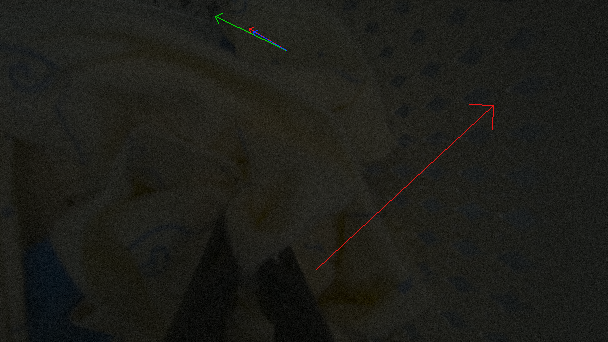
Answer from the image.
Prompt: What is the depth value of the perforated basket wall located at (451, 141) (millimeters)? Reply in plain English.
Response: 125 mm.

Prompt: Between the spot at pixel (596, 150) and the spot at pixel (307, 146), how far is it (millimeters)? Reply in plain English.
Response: The distance is about 69 mm.

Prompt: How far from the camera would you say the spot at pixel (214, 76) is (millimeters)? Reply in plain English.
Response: Somewhere near 95 mm.

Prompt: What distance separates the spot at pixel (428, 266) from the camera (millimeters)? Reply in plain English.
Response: Around 130 mm.

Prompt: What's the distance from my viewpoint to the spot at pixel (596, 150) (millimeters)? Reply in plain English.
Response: Approximately 90 mm.

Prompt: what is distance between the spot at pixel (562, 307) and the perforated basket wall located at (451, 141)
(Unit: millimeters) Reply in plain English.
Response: About 57 mm apart.

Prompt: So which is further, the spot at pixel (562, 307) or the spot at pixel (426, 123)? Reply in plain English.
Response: It's the spot at pixel (426, 123).

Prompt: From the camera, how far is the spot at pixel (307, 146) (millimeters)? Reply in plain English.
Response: Somewhere near 100 mm.

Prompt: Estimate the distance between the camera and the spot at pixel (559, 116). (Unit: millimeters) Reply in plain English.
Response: That's 97 mm.

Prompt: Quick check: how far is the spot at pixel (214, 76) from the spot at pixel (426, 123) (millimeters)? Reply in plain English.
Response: Best guess: 80 mm.

